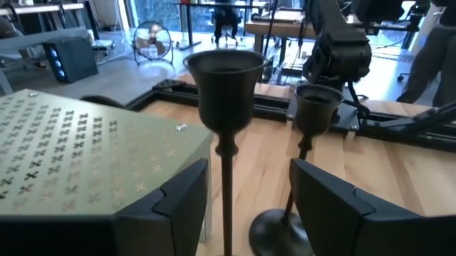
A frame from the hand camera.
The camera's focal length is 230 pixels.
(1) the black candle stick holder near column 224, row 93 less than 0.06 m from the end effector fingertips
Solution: yes
